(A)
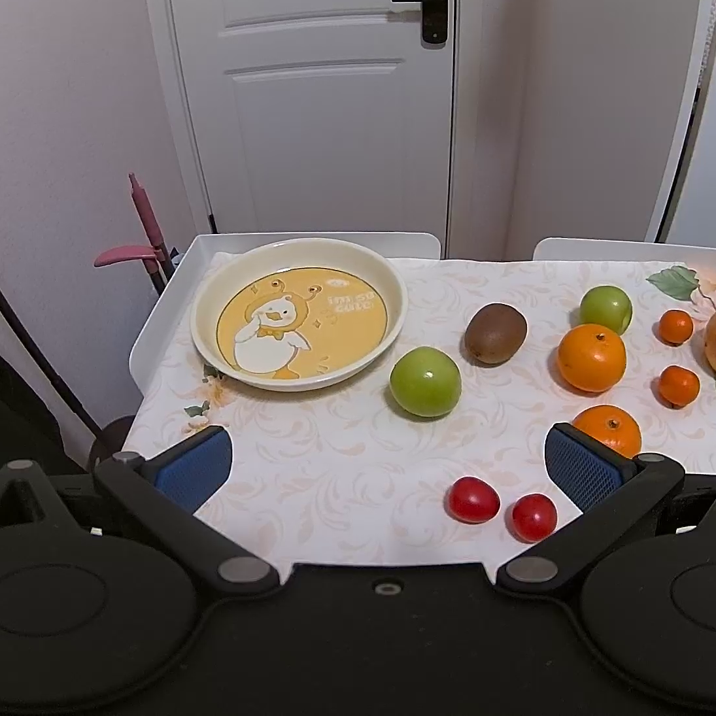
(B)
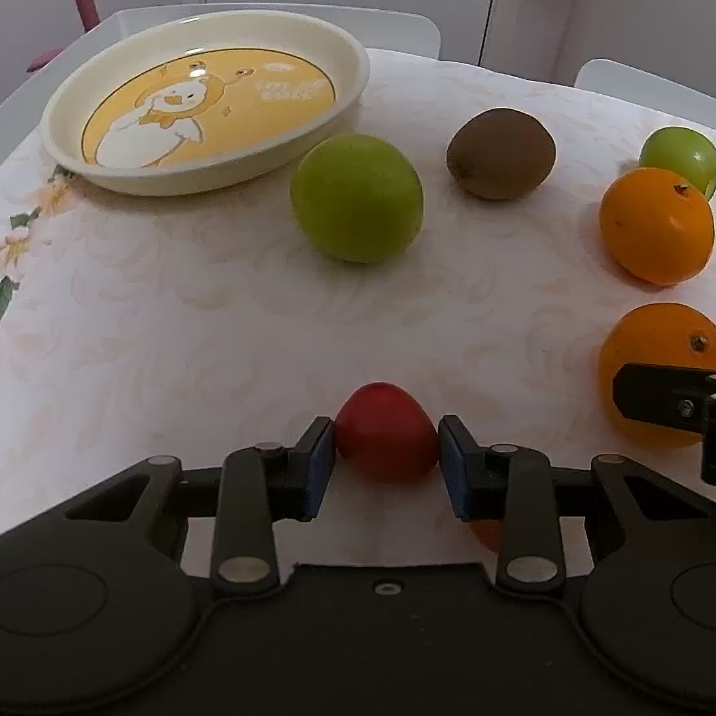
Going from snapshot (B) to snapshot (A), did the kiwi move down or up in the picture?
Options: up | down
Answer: down
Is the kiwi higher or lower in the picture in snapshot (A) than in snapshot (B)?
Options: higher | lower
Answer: lower
